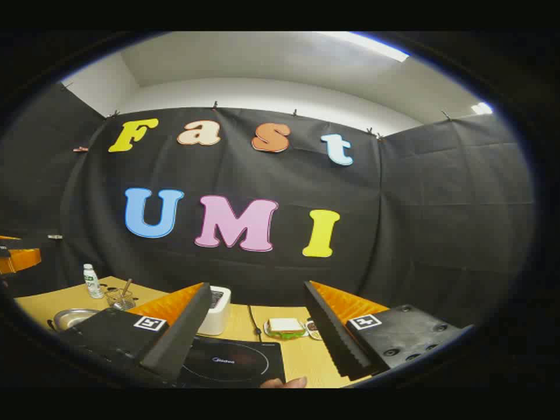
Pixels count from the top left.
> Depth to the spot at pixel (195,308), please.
Approximately 9.1 cm
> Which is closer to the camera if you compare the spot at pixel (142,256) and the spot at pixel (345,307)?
The spot at pixel (345,307)
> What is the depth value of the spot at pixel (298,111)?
Approximately 86.1 cm
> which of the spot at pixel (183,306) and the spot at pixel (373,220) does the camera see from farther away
The spot at pixel (373,220)
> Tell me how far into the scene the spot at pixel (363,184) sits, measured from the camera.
Approximately 85.6 cm
